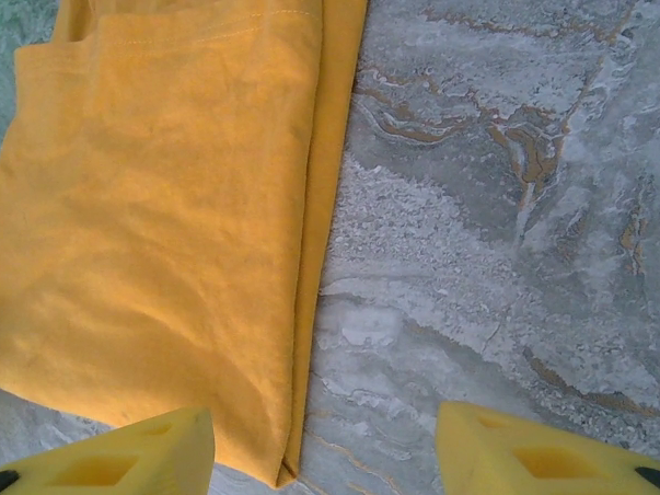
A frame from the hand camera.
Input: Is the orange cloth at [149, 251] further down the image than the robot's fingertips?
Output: nope
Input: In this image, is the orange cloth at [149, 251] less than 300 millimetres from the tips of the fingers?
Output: yep
